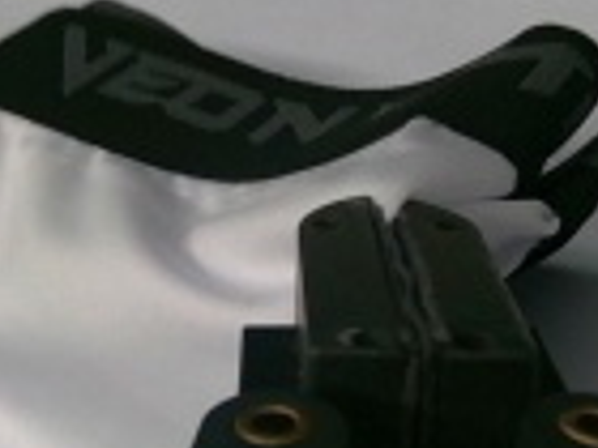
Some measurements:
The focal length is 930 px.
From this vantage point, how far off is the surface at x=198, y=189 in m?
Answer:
About 0.156m
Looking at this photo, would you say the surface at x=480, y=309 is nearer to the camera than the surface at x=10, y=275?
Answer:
Yes
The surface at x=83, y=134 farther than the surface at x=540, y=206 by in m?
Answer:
About 0.025m
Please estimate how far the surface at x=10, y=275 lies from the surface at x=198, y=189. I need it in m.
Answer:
About 0.036m
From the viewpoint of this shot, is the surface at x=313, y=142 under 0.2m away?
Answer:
Yes
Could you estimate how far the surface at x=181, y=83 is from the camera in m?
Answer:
About 0.176m
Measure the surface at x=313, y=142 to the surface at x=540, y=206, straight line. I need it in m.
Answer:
About 0.040m
